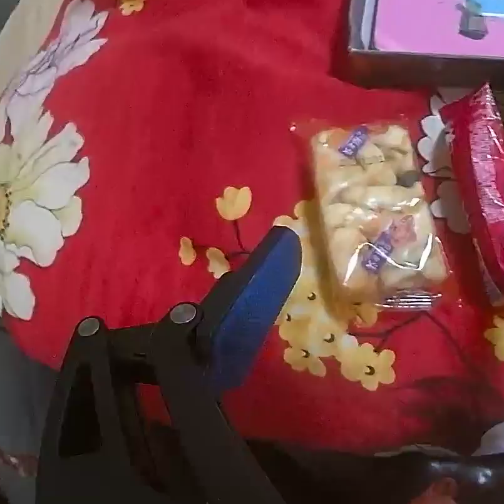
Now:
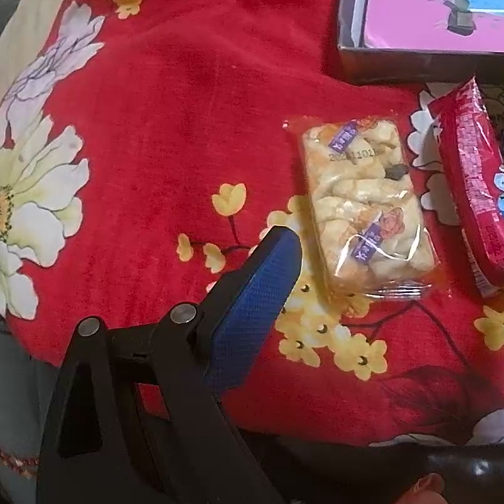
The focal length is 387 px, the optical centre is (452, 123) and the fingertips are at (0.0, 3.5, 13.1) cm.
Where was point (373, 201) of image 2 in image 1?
[383, 209]
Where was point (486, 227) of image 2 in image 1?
[499, 237]
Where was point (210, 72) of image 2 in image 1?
[215, 73]
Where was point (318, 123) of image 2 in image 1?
[327, 127]
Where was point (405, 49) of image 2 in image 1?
[416, 53]
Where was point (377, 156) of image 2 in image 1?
[387, 162]
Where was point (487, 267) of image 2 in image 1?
[499, 276]
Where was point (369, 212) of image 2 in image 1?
[379, 220]
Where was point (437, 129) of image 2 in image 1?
[449, 136]
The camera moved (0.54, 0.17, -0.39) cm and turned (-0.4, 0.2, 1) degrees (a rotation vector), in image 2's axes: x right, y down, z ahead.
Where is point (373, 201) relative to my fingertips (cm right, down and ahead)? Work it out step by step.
Match in image 1: (383, 209)
Lens distortion: too large to triangulate
Estimated depth: about 16.0 cm
Right of the camera: about -3.4 cm
Down from the camera: about 3.3 cm
From the fingertips = (right, down, depth) - fingertips = (-3.4, 3.3, 16.0) - (0.0, 3.5, 13.1) = (-3.4, -0.2, 2.9) cm
Between the fingers? no
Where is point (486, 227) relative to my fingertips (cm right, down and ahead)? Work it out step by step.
Match in image 1: (499, 237)
Lens distortion: too large to triangulate
Estimated depth: about 15.8 cm
Right of the camera: about 1.4 cm
Down from the camera: about 4.4 cm
From the fingertips = (right, down, depth) - fingertips = (1.4, 4.4, 15.8) - (0.0, 3.5, 13.1) = (1.4, 0.9, 2.7) cm
Between the fingers? no
